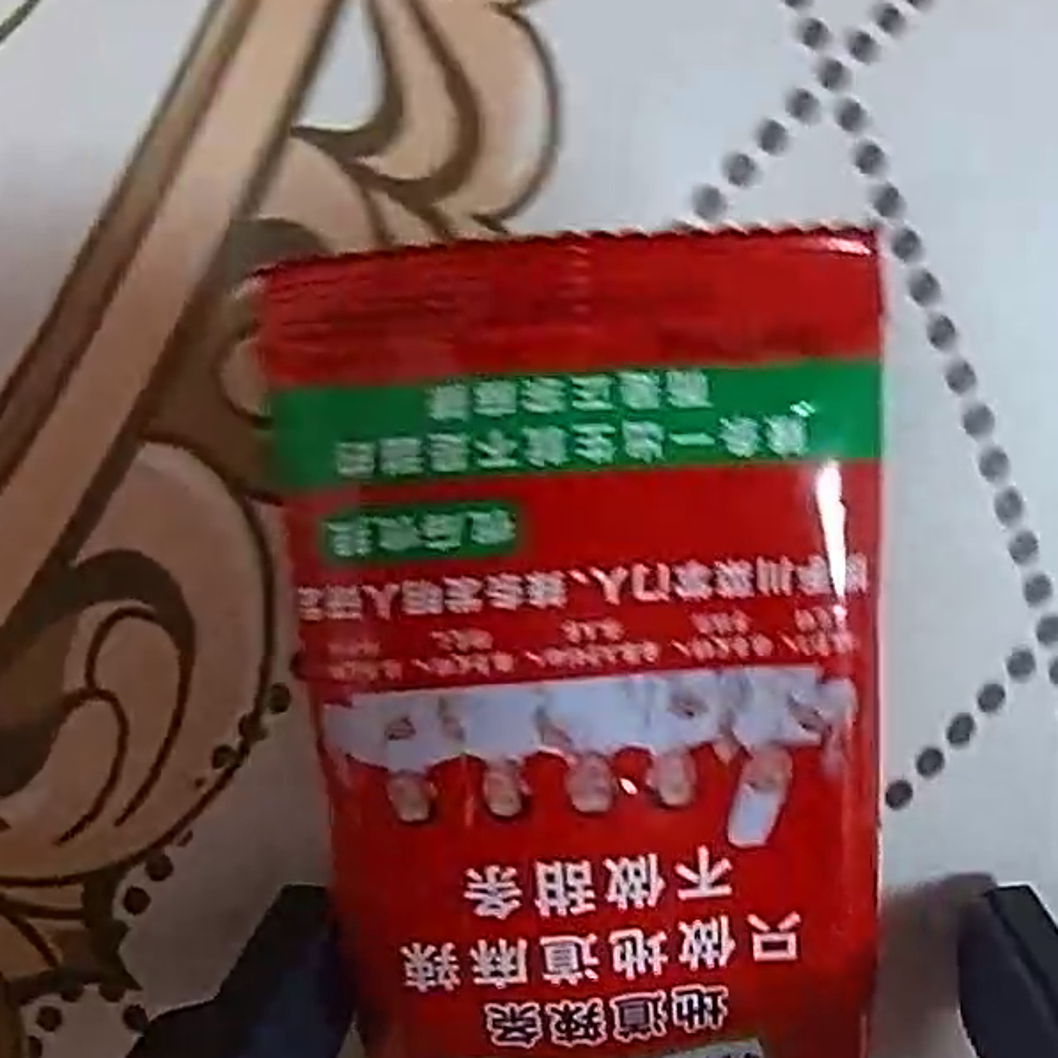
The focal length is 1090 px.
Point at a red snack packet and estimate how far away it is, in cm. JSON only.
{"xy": [578, 484], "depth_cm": 7.6}
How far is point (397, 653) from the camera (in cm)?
7.6
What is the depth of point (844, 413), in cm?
7.7
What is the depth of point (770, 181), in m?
0.082
